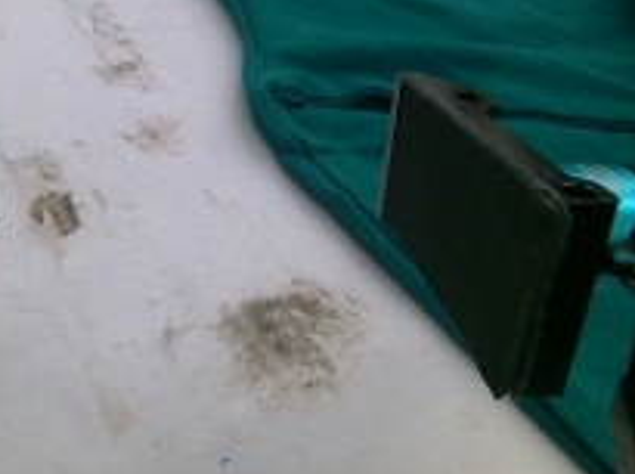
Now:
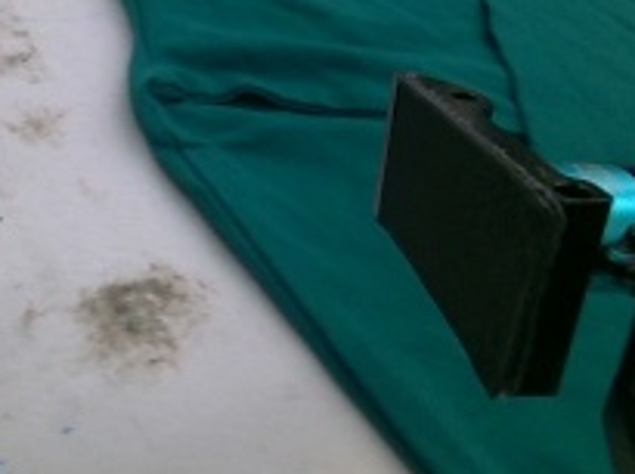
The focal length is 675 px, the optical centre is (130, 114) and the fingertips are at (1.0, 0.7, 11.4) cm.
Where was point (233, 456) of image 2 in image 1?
out of view
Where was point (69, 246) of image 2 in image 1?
[202, 259]
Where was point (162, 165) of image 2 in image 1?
[291, 173]
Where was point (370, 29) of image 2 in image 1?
[497, 26]
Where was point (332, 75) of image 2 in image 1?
[464, 75]
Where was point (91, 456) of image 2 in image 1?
out of view
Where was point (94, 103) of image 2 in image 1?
[209, 111]
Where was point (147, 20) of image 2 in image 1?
[256, 23]
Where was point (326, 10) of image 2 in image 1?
[446, 8]
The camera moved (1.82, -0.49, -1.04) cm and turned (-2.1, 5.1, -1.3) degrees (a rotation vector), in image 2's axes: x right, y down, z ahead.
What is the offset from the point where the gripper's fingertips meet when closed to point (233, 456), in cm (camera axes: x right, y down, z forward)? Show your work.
In image 1: out of view, so can't triangulate
Depth by eye: about 13.9 cm
Right of the camera = (x - centre x) * depth / focal length = (233 - 130) * 13.9 / 675 = 2.1 cm
Down from the camera = (y - centre y) * depth / focal length = (456 - 114) * 13.9 / 675 = 7.0 cm
From the fingertips = (right, down, depth) - fingertips = (2.1, 7.0, 13.9) - (1.0, 0.7, 11.4) = (1.1, 6.3, 2.5) cm
Is that point where the fingertips would close? no
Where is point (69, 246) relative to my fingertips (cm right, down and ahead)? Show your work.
In image 1: (202, 259)
Lens distortion: small
Without the rotation = (202, 259) rotated by (2.1, -5.1, 1.3) degrees = (138, 233)
Shift in x = 138 - 69 = 69 px
Pixels from centre = 138 - 130 = 8 px
Depth = (focal length * move right - pixels from centre * move ahead) / shift = (675 * 1.82 - 8 * (-1.04)) / 69 = (1228.5 - (-8.32)) / 69 = 1236.82 / 69 = 17.9 cm
Right of the camera = (x - centre x) * depth / focal length = (69 - 130) * 17.9 / 675 = -1.6 cm
Down from the camera = (y - centre y) * depth / focal length = (246 - 114) * 17.9 / 675 = 3.5 cm
From the fingertips = (right, down, depth) - fingertips = (-1.6, 3.5, 17.9) - (1.0, 0.7, 11.4) = (-2.6, 2.8, 6.5) cm
Is that point where the fingertips would close? no
